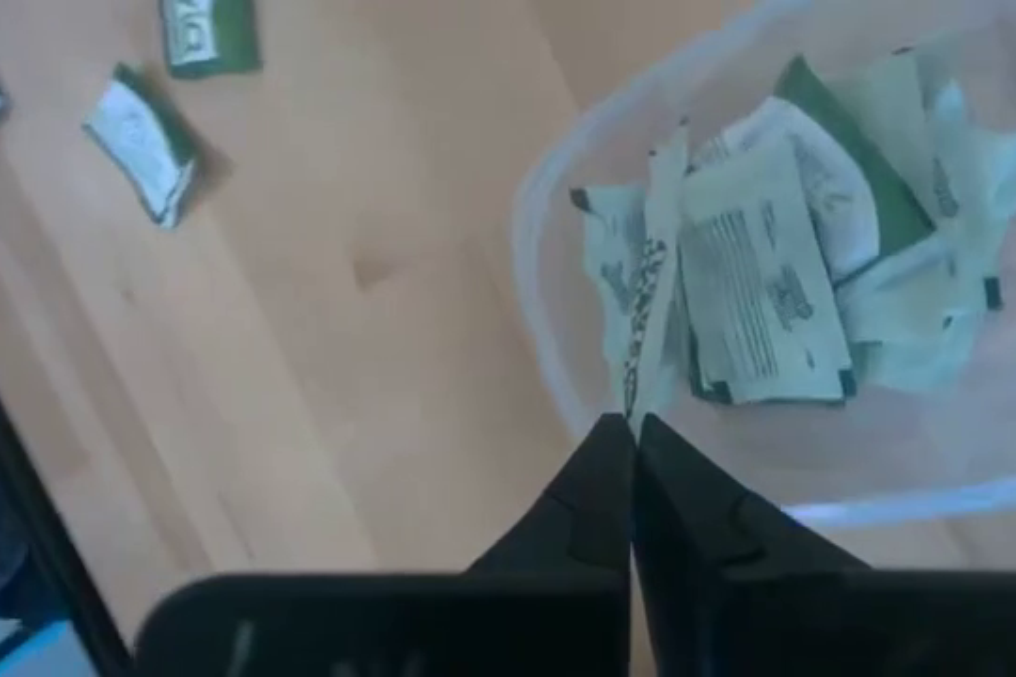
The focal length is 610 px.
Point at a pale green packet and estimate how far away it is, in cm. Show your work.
Position in the image: (138, 128)
Opposite edges: (108, 89), (187, 195)
Span in pixels = sqrt((187 - 108)^2 + (195 - 89)^2) = 132 px
True span ≈ 5.0 cm
Distance from the camera = focal length * true span / span in pixels = 610 * 5.0 / 132 = 23.1 cm
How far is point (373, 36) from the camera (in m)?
0.188
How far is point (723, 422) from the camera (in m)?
0.175
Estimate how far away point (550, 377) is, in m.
0.190
